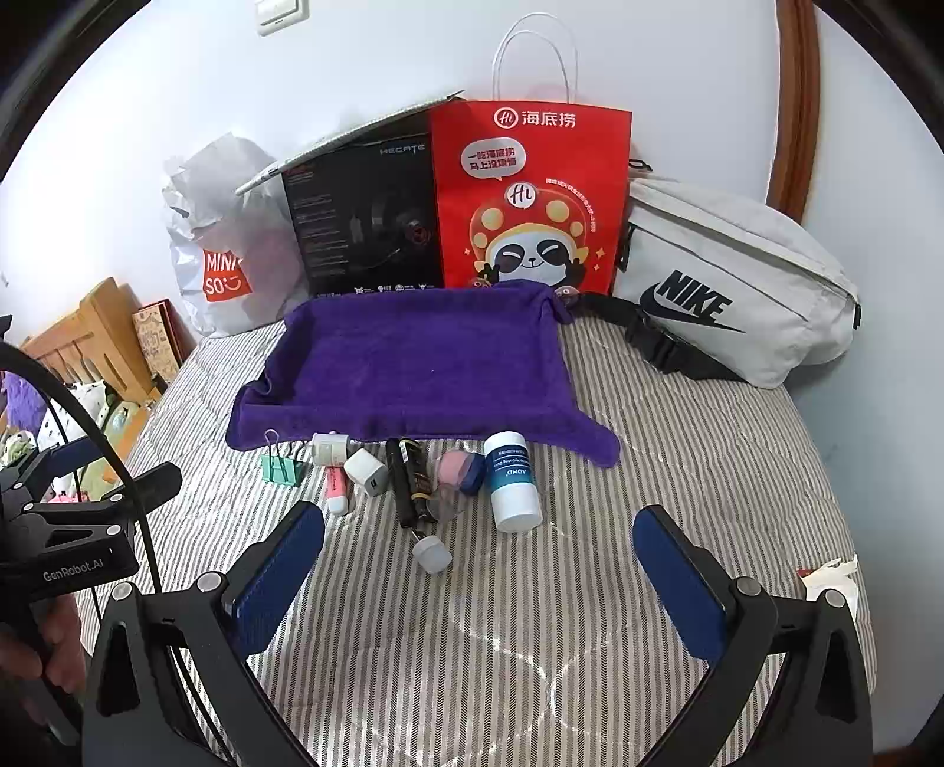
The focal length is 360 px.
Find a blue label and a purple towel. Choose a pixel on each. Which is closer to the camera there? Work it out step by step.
Blue label: pixel (509, 464), depth ≈ 27.4 cm
Purple towel: pixel (470, 363), depth ≈ 39.9 cm
Compare the depths: 27.4 < 39.9
Closer: blue label
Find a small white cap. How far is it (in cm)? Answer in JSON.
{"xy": [430, 552], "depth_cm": 24.0}
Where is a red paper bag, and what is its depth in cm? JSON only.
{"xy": [529, 177], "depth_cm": 36.4}
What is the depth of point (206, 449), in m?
0.333
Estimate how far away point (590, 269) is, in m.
0.443
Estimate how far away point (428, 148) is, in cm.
35.2
